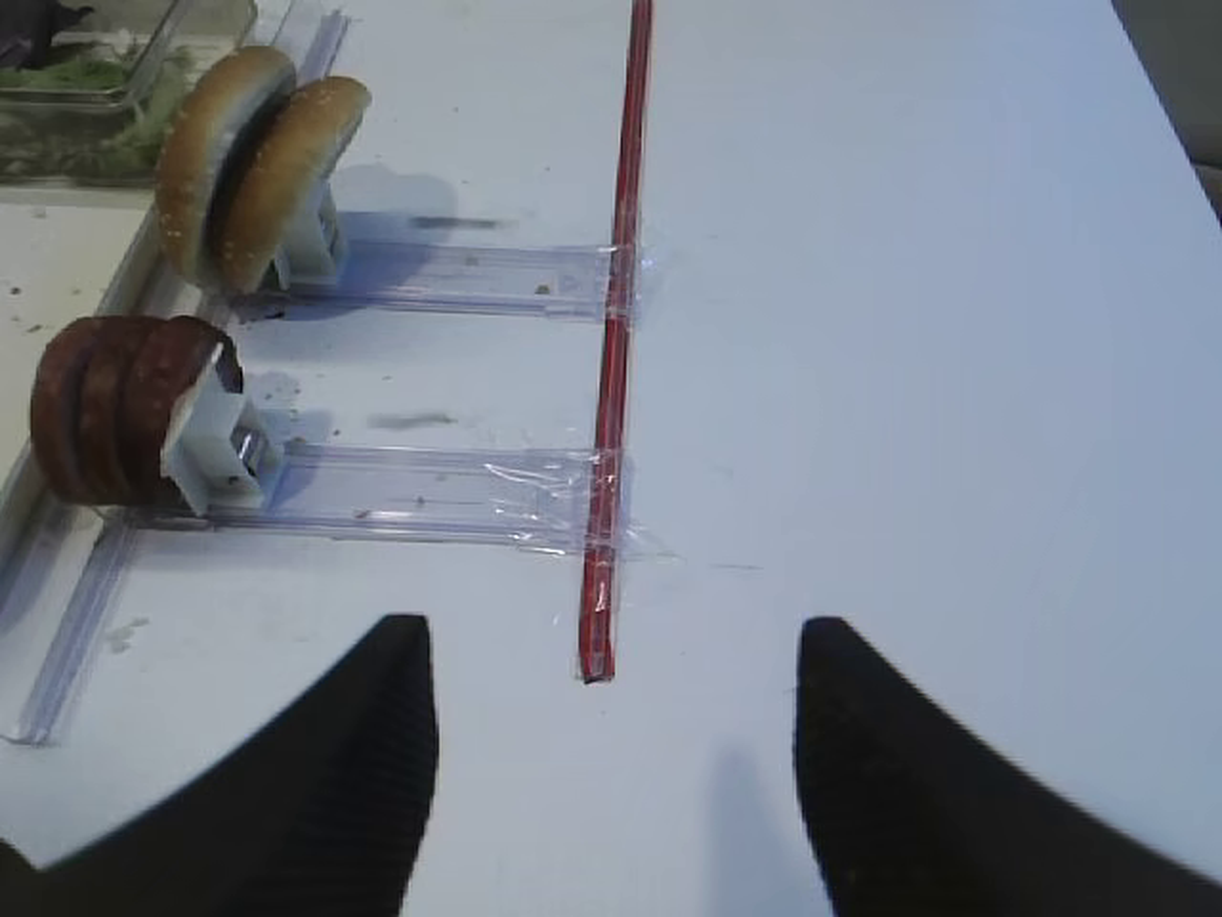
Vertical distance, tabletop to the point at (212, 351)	0.052 m.
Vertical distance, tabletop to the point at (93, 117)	0.033 m.
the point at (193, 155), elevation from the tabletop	0.084 m.
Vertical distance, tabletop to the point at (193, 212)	0.066 m.
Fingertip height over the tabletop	0.169 m.
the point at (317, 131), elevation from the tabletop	0.079 m.
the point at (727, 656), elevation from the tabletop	0.000 m.
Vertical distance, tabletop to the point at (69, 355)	0.063 m.
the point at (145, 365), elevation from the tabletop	0.058 m.
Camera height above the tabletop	0.285 m.
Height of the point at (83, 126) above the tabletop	0.028 m.
